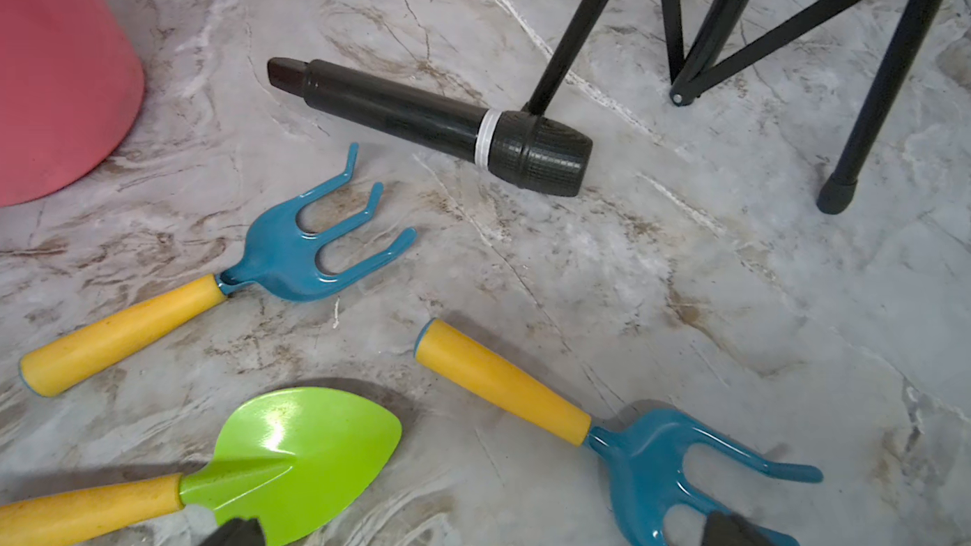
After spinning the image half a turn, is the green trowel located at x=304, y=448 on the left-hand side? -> no
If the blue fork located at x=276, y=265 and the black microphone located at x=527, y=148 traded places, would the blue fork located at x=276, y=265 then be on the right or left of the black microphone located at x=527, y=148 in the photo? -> right
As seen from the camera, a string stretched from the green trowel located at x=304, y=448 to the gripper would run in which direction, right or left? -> right
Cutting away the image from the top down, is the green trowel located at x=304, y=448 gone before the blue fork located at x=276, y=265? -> no
